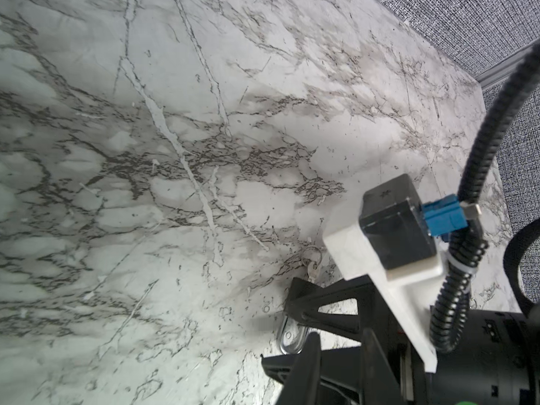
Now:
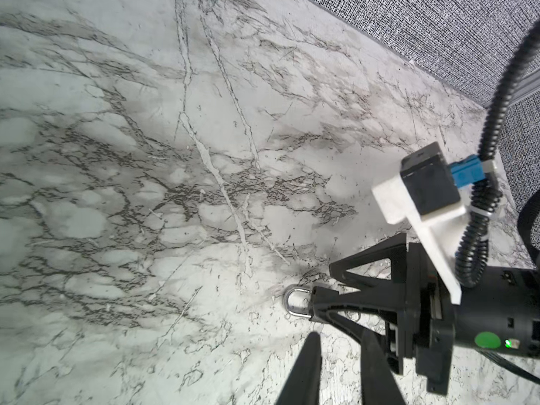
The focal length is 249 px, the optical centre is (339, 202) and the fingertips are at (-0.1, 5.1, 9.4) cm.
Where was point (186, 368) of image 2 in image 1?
[140, 379]
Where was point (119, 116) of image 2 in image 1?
[28, 55]
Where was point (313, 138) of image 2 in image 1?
[295, 102]
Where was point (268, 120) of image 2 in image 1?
[240, 77]
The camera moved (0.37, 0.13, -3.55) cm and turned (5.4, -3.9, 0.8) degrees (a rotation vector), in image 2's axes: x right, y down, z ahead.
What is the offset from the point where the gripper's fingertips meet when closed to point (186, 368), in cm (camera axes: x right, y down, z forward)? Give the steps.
In image 1: (140, 379)
Lens distortion: small
With the camera's turn undone = (140, 379) rotated by (-5.4, 3.9, -0.8) degrees = (156, 409)
Disparity in y = 409 - 368 = 41 px
Pixels from centre = 409 - 202 = 207 px
Depth = (focal length * move down - pixels from centre * move ahead) / disparity = (249 * 0.13 - 207 * (-3.55)) / 41 = (32.37 - (-734.85)) / 41 = 767.22 / 41 = 18.7 cm
Right of the camera: about -11.6 cm
Down from the camera: about 11.6 cm
Offset = (right, down, depth) - fingertips = (-11.6, 11.6, 18.7) - (-0.1, 5.1, 9.4) = (-11.5, 6.5, 9.3) cm
If I closed now, would that point be between the fingertips? no
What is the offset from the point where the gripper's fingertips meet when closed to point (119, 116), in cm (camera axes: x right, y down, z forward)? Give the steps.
In image 1: (28, 55)
Lens distortion: small
With the camera's turn undone = (28, 55) rotated by (-5.4, 3.9, -0.8) degrees = (79, 98)
Disparity in x = 79 - 119 = -40 px
Pixels from centre = 79 - 339 = -260 px
Depth = (focal length * move right - pixels from centre * move ahead) / disparity = (249 * 0.37 - (-260) * (-3.55)) / (-40) = (92.13 - 923) / (-40) = -830.87 / (-40) = 20.8 cm
Right of the camera: about -18.5 cm
Down from the camera: about -6.8 cm
Offset = (right, down, depth) - fingertips = (-18.5, -6.8, 20.8) - (-0.1, 5.1, 9.4) = (-18.4, -11.9, 11.4) cm
If I closed now, would that point be between the fingertips? no
